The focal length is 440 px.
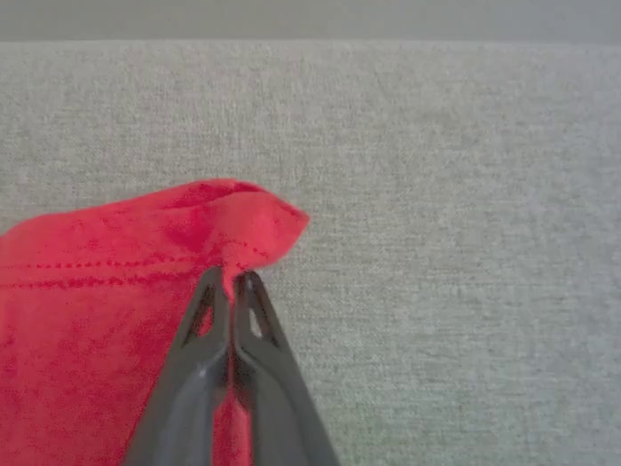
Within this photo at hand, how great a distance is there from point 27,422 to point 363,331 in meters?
0.105

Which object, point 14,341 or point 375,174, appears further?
point 375,174

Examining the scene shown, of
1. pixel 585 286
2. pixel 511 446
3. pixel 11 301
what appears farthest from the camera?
pixel 585 286

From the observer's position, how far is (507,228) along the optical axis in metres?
0.164

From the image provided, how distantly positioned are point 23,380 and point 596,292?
184 millimetres

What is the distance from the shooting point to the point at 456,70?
0.183 meters

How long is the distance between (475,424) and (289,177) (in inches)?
3.74

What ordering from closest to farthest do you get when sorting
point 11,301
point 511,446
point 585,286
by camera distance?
point 11,301, point 511,446, point 585,286

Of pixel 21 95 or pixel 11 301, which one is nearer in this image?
pixel 11 301

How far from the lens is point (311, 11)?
0.615 m

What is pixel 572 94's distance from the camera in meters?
0.191

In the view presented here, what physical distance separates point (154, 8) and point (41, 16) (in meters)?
0.161

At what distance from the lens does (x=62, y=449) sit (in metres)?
0.111

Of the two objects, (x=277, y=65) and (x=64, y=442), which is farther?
(x=277, y=65)

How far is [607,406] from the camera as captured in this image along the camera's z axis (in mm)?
153

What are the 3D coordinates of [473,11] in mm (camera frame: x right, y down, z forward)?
(220, -305, 661)

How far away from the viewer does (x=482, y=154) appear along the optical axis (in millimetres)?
173

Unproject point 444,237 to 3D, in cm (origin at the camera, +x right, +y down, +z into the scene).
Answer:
(4.3, 0.2, 15.8)

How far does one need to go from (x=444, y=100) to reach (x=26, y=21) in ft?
2.037

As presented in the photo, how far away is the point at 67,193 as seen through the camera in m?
0.134

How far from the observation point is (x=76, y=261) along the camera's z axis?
0.115 meters

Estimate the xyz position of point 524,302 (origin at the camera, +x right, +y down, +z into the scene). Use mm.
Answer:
(67, 22, 157)

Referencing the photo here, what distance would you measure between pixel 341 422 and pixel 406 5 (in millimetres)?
642
